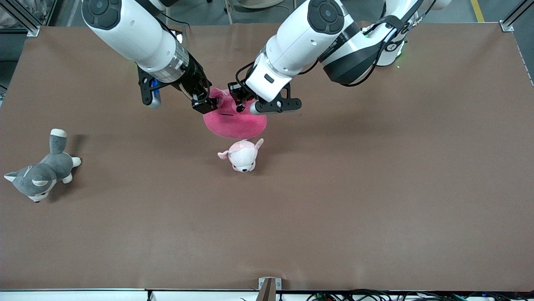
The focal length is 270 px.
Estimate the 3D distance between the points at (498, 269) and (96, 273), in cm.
141.8
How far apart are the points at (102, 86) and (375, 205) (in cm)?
129.5
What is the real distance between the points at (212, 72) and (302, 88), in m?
0.42
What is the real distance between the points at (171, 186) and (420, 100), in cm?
112.4
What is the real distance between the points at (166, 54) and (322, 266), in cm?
84.9
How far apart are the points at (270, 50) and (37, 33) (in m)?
1.50
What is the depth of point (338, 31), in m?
0.44
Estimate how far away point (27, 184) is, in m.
0.94
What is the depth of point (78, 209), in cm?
106.5
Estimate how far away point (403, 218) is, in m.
1.04
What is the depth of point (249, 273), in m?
0.97
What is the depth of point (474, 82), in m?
1.25
